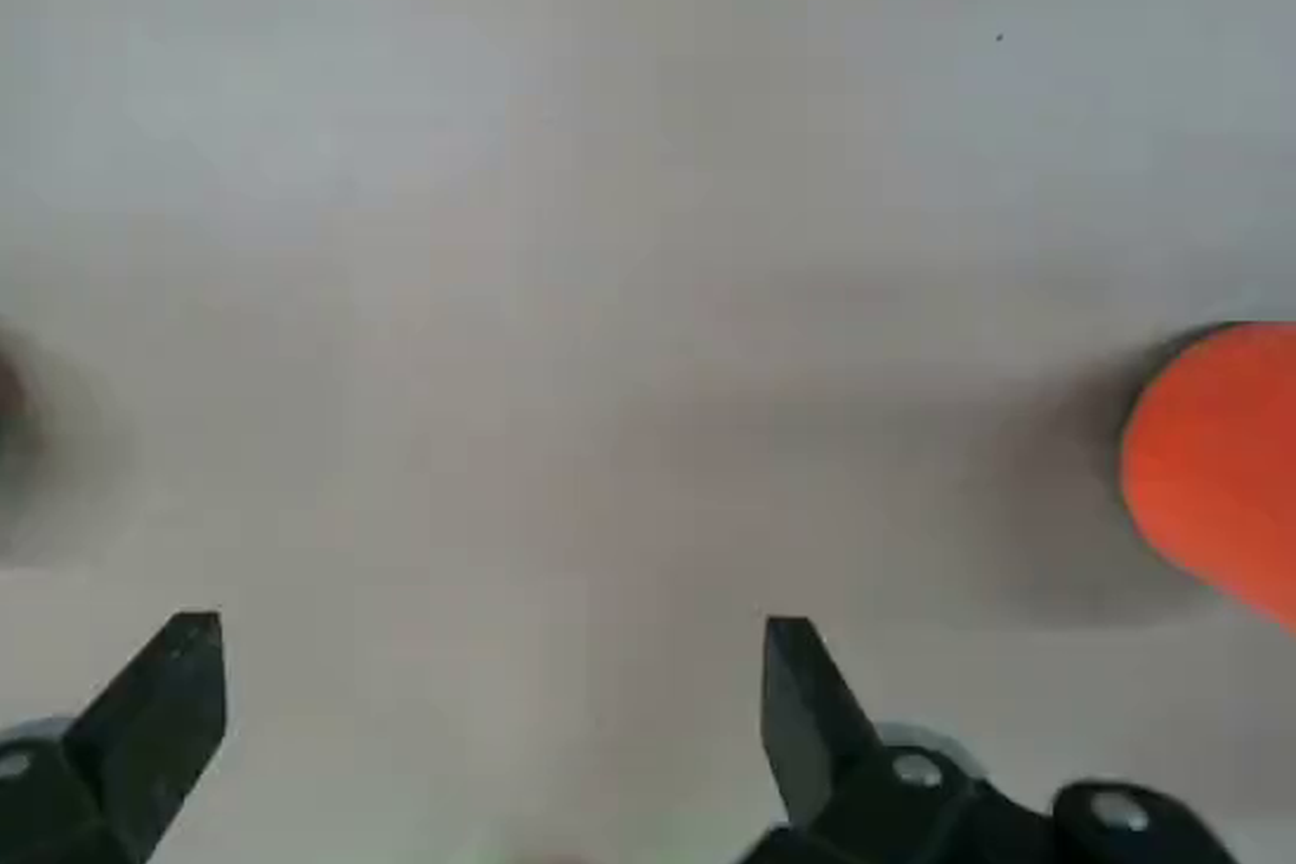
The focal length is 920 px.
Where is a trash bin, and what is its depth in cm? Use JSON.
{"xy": [1221, 463], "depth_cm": 52.9}
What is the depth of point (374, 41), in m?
0.609
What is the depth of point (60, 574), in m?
0.681
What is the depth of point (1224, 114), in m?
0.595
